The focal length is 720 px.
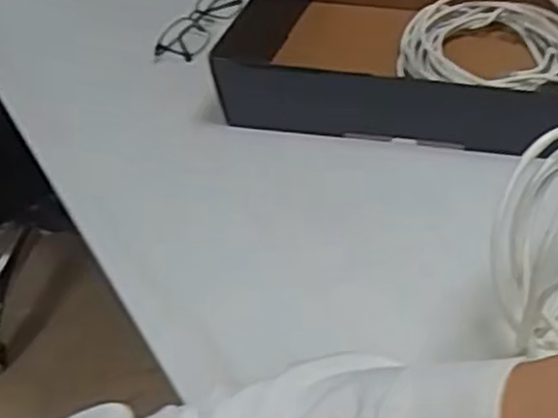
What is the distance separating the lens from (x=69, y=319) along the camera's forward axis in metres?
1.779

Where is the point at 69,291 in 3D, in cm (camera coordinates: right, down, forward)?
(-40.7, 16.3, 175.5)

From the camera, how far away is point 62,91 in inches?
66.04

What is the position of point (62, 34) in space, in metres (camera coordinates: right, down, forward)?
(-0.417, -0.366, 1.645)

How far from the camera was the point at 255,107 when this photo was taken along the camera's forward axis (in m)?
0.686

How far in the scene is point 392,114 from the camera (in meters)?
0.637

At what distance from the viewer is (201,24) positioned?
837 mm

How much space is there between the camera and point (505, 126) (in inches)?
23.64

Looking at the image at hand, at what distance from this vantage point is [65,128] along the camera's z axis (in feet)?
5.580

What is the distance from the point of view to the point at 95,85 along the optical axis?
5.454 feet

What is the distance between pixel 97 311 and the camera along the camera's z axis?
5.806ft
